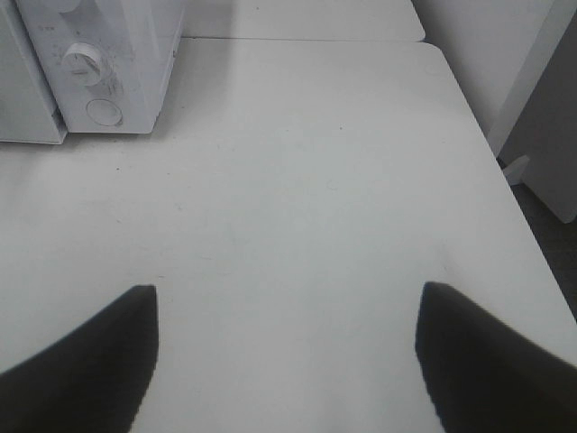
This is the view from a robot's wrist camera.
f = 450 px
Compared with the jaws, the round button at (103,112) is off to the left.
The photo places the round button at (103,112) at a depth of 19.2in.
